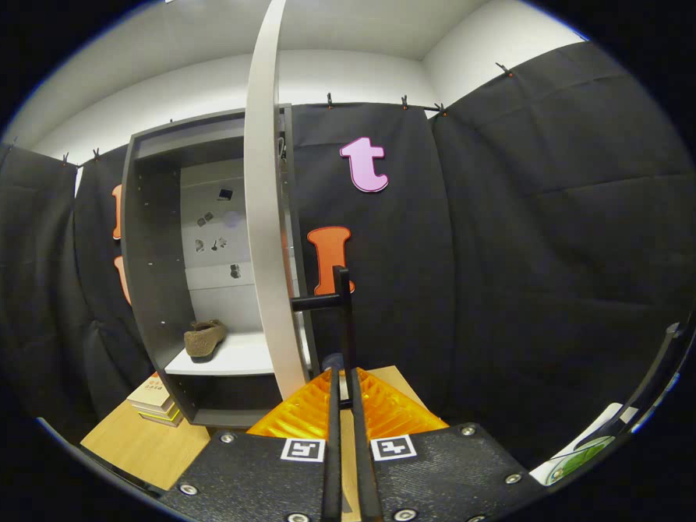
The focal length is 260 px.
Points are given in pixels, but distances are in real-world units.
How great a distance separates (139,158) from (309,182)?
25.00 inches

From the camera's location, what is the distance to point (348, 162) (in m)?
0.932

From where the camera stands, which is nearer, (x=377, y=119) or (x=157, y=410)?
(x=157, y=410)

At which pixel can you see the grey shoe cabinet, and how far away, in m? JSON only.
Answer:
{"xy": [152, 286], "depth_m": 0.426}

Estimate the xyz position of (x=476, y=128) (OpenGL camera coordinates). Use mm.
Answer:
(571, 669, -872)

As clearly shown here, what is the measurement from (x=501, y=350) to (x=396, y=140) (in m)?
1.105

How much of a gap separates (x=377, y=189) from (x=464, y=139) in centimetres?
50.6

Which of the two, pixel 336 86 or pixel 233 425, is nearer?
pixel 233 425

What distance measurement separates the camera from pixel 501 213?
86.1 cm

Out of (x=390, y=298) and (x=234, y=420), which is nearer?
(x=234, y=420)

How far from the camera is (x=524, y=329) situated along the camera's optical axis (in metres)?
0.799

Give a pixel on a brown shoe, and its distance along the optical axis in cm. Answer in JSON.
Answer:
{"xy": [204, 338], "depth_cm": 46.1}

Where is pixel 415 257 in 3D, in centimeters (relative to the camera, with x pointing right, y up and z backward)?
(26.1, 1.6, -97.0)

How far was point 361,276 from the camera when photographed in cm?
94.6

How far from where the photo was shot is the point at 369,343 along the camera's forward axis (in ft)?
3.151

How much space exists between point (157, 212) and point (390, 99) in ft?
4.168

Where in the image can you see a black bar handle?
(344, 302)

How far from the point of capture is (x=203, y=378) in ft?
1.822

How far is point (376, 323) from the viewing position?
960mm

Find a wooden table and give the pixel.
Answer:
(144, 446)

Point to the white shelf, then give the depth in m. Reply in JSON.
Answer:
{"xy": [245, 358], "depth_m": 0.489}

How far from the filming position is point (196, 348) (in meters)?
0.439
